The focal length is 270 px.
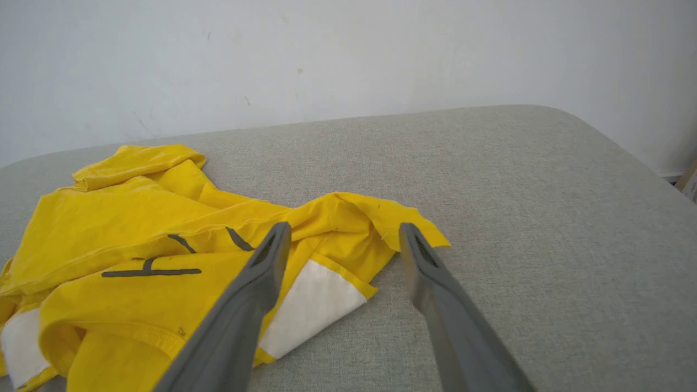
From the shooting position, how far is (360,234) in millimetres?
191

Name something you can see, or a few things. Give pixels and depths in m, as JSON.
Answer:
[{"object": "white wall", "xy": [348, 52], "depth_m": 0.494}, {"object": "garment", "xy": [105, 229], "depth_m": 0.214}]

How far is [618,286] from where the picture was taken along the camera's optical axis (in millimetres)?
184

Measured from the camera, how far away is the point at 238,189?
29.1 centimetres

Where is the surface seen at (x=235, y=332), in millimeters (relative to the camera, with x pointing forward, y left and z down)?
(63, 26, 32)

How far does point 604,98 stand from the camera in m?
0.527

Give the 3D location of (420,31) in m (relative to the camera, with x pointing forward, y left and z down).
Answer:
(0.466, -0.123, -0.283)

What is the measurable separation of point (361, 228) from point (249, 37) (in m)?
0.459

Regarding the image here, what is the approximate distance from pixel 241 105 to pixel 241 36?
0.134 m

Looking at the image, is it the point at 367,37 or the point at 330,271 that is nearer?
the point at 330,271

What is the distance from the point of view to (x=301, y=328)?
166 mm

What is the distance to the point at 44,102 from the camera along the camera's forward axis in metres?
0.571

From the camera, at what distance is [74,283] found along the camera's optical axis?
0.551ft

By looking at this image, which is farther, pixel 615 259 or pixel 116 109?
pixel 116 109

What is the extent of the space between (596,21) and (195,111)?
770 millimetres

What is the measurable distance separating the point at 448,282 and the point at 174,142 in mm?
471

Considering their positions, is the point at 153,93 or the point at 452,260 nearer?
the point at 452,260

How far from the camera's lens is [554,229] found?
0.729 feet
